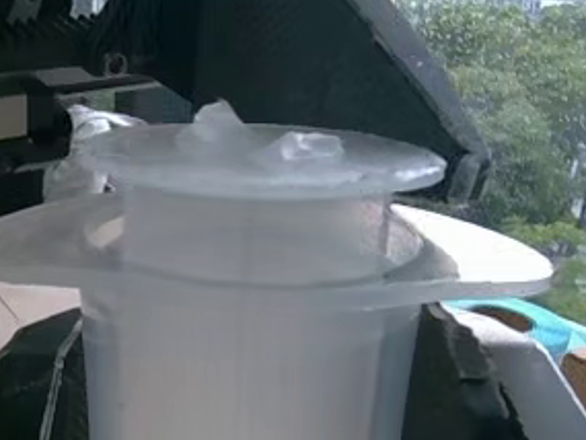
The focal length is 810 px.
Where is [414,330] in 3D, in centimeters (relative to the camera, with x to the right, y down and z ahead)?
(1.2, 1.2, 8.7)

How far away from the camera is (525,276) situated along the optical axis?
81 mm

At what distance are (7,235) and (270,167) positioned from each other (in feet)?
0.11

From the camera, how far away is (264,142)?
0.09 m

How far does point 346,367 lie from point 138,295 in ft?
0.07

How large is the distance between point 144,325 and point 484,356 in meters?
0.03

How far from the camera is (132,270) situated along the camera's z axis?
0.08 m

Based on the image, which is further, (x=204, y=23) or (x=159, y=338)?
(x=204, y=23)

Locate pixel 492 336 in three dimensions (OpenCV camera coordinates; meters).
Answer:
(0.020, 0.012, 0.088)

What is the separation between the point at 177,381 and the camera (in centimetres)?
7.8

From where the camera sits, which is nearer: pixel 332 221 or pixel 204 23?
pixel 332 221

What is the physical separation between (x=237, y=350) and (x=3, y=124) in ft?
0.22

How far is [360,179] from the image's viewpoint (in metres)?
0.08

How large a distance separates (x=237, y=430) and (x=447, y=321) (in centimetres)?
2.5

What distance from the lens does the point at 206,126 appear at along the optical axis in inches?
3.46

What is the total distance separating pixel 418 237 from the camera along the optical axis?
91mm

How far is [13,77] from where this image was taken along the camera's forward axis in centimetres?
12.7

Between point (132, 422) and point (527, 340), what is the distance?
4.1 centimetres

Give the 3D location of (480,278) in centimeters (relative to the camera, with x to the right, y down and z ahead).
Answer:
(1.7, 0.6, 8.0)

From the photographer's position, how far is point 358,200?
79 mm
